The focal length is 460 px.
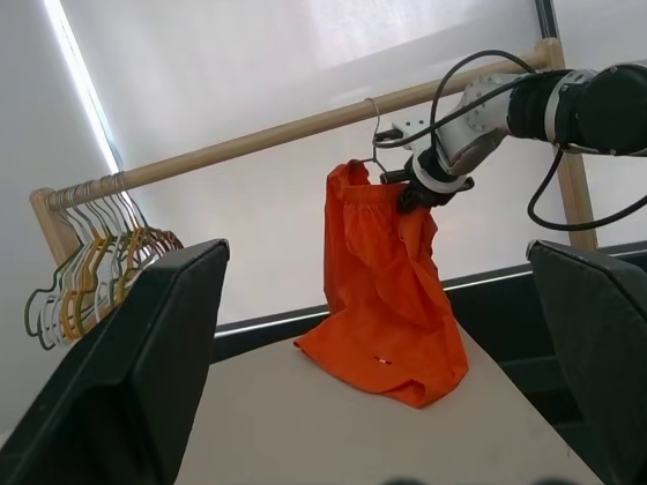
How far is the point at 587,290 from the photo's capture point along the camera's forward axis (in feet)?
0.265

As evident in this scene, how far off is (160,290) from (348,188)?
593 mm

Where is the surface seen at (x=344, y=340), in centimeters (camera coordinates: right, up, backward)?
(3.0, -13.7, -64.4)

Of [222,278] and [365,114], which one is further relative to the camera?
[365,114]

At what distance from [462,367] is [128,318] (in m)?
0.491

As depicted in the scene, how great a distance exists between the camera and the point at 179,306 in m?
0.075

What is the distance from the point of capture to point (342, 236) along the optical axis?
2.365 feet

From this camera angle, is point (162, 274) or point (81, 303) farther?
point (81, 303)

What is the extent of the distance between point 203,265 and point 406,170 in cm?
50.9

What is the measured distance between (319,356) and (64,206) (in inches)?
17.88

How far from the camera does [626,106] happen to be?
31.1 cm

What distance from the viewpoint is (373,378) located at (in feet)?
1.780

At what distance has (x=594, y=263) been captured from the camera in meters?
0.080

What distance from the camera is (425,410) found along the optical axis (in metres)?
0.465

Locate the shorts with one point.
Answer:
(383, 301)

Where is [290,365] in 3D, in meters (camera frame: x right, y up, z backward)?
(-0.046, -0.173, -0.644)

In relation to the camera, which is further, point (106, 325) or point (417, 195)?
point (417, 195)

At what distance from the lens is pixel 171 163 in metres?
0.721
